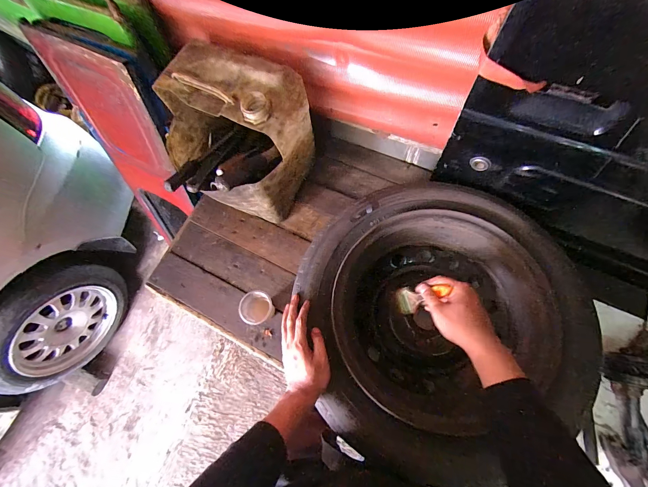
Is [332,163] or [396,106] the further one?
[332,163]

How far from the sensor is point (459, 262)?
0.652 metres

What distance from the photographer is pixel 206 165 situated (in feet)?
2.230

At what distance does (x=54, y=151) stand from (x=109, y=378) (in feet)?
3.394

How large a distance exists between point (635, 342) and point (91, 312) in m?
1.841

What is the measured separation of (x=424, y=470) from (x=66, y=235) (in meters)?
1.373

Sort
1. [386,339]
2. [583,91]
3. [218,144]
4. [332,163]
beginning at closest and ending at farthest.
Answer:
[583,91], [386,339], [218,144], [332,163]

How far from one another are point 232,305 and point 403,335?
1.352ft

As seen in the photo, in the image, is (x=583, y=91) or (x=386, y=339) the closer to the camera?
(x=583, y=91)

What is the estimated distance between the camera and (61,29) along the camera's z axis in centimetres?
68.2

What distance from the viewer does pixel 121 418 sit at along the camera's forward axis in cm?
135.1

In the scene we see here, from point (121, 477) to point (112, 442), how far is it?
148 millimetres

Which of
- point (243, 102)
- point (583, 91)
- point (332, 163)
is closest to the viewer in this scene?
point (583, 91)

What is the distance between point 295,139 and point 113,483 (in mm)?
1648

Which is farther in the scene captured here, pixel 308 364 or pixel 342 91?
pixel 342 91

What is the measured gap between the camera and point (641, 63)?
0.350 m

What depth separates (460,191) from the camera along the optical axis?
597mm

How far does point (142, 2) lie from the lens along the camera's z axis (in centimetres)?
61.5

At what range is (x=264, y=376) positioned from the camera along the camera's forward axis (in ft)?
4.173

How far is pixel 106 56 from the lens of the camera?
591mm

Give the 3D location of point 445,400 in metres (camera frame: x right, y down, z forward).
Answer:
(0.229, 0.295, 0.557)

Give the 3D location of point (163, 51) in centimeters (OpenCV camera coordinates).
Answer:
(-36.0, -42.9, 66.2)

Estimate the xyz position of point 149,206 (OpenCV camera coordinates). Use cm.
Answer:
(-67.6, -14.2, 114.7)
